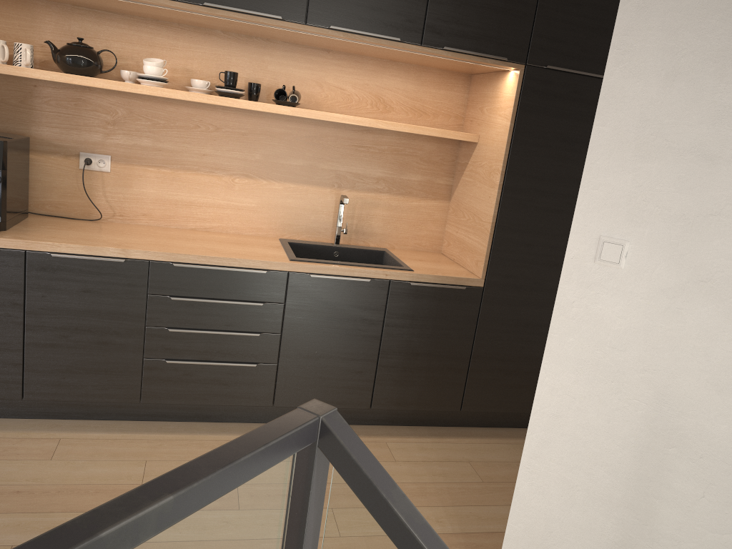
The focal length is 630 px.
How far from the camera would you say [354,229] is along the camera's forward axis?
3.61 m

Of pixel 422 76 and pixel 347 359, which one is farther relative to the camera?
pixel 422 76

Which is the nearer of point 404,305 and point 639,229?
point 639,229

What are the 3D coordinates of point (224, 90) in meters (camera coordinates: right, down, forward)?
(-0.68, -0.89, 3.06)

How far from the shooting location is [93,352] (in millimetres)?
2858

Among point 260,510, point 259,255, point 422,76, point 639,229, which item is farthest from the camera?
point 422,76

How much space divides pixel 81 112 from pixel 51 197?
1.50 feet

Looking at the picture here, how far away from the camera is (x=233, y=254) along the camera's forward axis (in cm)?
297

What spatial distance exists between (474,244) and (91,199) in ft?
6.53

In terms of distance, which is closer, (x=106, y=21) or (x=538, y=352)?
(x=106, y=21)

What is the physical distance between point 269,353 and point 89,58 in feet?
5.21

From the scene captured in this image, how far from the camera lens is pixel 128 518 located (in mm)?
787

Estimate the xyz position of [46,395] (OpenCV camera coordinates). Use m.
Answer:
(-1.44, 0.55, 2.86)

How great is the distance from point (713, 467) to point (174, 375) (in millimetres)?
2229

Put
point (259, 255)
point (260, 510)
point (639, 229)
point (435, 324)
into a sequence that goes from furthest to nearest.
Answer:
point (435, 324)
point (259, 255)
point (639, 229)
point (260, 510)

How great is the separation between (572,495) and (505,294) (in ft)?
4.84

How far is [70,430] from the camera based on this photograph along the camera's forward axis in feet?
9.40

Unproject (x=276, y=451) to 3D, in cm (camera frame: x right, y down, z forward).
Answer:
(-15, 29, 104)

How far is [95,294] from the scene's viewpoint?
2796 mm

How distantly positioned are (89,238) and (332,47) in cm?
150

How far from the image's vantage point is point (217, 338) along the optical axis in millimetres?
2975

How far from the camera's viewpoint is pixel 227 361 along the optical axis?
9.89ft

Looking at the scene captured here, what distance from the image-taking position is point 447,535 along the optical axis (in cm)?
250
